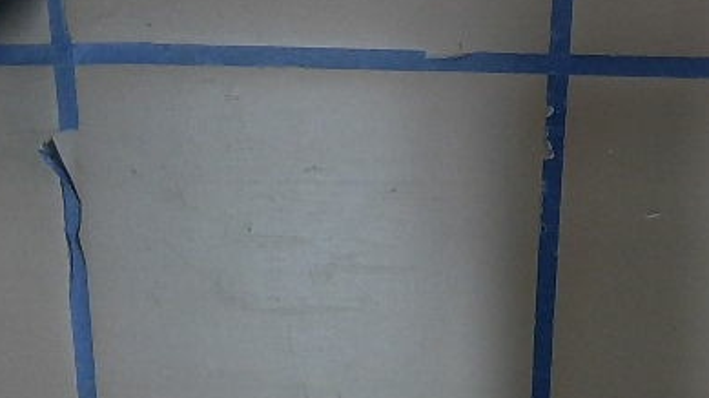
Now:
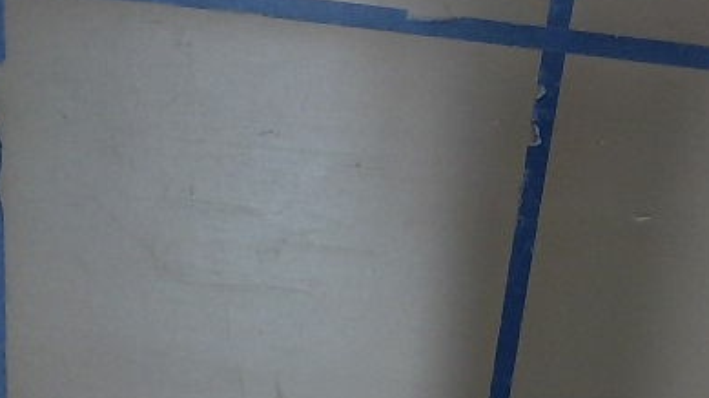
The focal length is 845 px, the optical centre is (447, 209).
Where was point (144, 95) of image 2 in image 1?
[202, 147]
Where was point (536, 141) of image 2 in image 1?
[550, 155]
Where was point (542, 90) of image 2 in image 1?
[551, 109]
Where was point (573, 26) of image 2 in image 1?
[572, 51]
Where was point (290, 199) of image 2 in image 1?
[337, 227]
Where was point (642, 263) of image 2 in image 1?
[657, 256]
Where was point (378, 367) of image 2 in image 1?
[427, 373]
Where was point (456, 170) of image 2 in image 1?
[482, 187]
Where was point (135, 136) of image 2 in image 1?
[197, 183]
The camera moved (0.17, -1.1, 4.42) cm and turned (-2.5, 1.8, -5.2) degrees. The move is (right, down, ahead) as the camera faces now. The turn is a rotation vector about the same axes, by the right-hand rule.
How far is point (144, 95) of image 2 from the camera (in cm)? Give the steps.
Match in image 1: (202, 147)
Lens distortion: small
Without the rotation = (202, 147) rotated by (2.5, -1.8, 5.2) degrees = (180, 86)
Disparity in x = 180 - 144 = 36 px
Pixels from centre = 180 - 447 = -267 px
Depth = (focal length × move right - pixels from centre × move ahead) / disparity = (845 × 0.17 - (-267) × 4.42) / 36 = (143.65 - (-1180.14)) / 36 = 1323.79 / 36 = 36.8 cm
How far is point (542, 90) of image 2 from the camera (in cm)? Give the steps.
Match in image 1: (551, 109)
Lens distortion: small
Without the rotation = (551, 109) rotated by (2.5, -1.8, 5.2) degrees = (535, 81)
Disparity in y = 81 - 90 = -9 px, too small to triangulate
Depth by eye ≈ 36.4 cm
